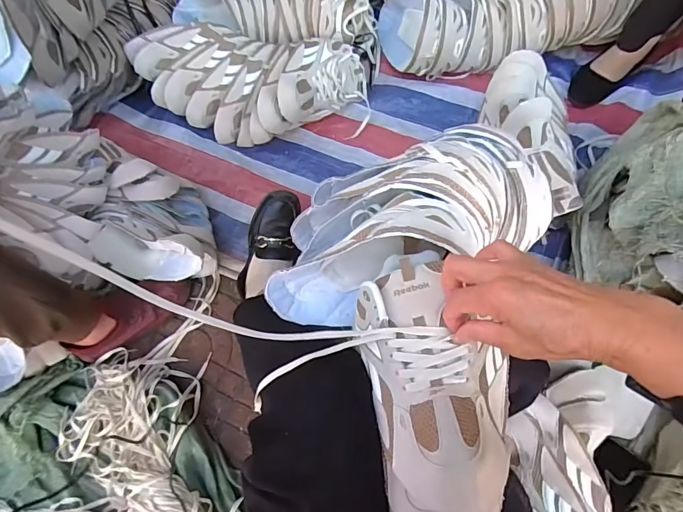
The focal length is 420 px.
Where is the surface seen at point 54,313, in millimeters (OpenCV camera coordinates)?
(-431, 86, 637)

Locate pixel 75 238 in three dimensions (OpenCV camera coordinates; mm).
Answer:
(-446, -30, 713)

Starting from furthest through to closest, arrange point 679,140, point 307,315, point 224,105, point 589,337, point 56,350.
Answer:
point 224,105
point 56,350
point 679,140
point 307,315
point 589,337

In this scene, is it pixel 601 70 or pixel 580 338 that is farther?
pixel 601 70

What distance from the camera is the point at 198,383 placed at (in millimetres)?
789

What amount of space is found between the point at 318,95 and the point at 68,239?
20.75 inches

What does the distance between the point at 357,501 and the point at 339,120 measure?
0.793 m

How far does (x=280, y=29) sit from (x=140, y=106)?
37.6 centimetres

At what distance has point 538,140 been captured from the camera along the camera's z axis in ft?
2.388

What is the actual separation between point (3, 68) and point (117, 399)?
2.148 feet

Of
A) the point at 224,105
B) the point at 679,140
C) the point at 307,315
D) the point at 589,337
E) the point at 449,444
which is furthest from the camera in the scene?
the point at 224,105

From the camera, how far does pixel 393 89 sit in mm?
968

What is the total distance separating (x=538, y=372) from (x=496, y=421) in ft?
0.503

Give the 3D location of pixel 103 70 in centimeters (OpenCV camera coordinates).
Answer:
(-49.6, -38.5, 88.4)

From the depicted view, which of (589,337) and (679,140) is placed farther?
(679,140)

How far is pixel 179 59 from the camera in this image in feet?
2.814

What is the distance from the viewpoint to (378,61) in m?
0.991

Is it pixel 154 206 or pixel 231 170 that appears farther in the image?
pixel 231 170

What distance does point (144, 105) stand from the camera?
100.1 cm

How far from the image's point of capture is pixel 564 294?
30.2 cm

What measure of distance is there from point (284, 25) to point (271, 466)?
0.886 m

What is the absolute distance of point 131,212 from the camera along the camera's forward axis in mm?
758

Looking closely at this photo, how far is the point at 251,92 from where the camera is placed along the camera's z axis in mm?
858
